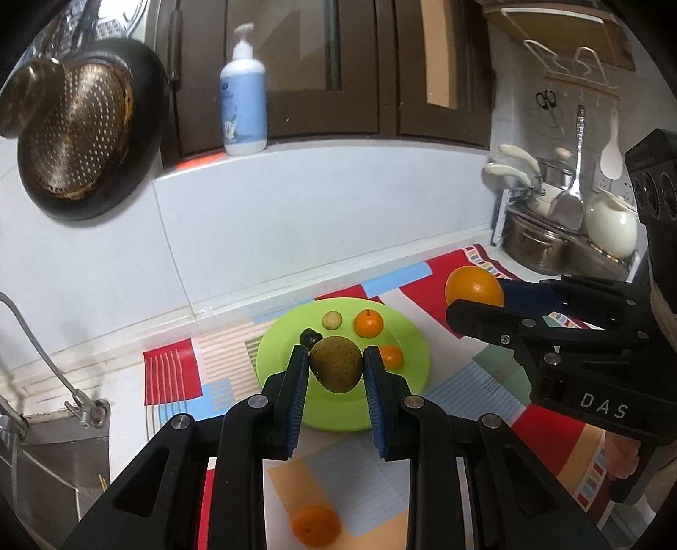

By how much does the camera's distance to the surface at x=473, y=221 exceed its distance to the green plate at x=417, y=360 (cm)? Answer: 25.5 centimetres
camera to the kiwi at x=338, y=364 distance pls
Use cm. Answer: 11.2 centimetres
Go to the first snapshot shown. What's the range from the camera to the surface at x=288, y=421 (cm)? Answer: 7.2 centimetres
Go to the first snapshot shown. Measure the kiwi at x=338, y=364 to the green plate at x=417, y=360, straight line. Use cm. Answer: 22.7 centimetres
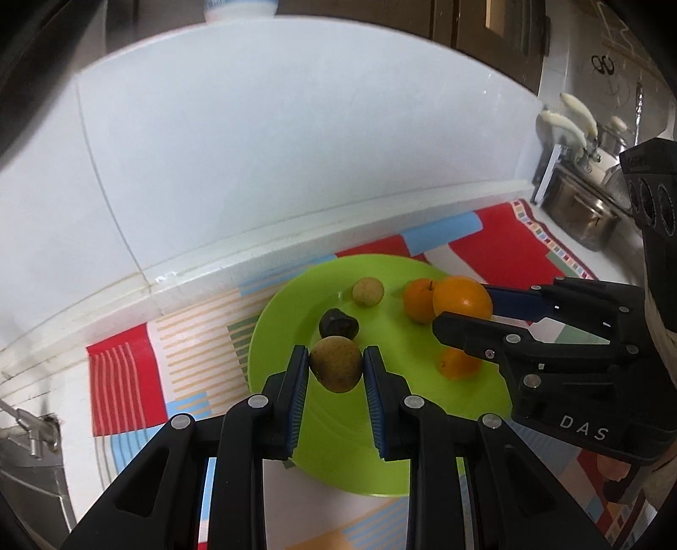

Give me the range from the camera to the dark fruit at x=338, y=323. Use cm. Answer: 19.8 centimetres
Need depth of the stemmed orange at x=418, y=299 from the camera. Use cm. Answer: 21.2 centimetres
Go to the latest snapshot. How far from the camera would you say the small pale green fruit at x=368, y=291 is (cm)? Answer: 22.8 centimetres
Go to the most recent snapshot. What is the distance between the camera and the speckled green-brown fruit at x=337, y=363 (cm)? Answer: 11.1 centimetres
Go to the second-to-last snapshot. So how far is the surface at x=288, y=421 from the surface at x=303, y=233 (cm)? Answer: 32.4 centimetres
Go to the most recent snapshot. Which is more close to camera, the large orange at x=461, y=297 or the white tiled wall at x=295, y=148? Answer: the large orange
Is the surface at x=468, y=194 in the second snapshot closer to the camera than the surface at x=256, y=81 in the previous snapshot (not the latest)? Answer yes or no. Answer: no
